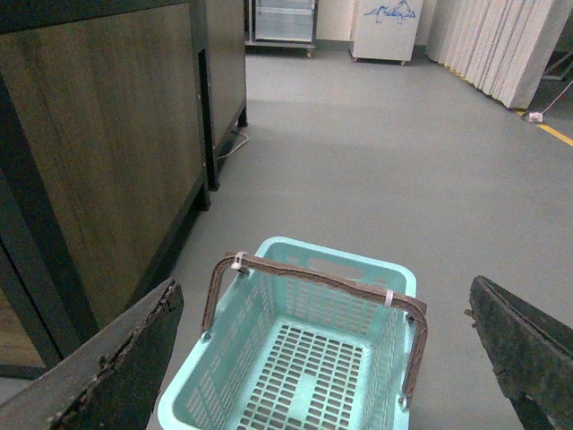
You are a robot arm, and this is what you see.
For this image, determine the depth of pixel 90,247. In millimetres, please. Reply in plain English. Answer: The camera is separated from pixel 90,247 by 511 mm.
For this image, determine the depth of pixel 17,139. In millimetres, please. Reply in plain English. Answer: The camera is separated from pixel 17,139 by 362 mm.
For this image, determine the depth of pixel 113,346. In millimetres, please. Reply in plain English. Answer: The camera is separated from pixel 113,346 by 71 mm.
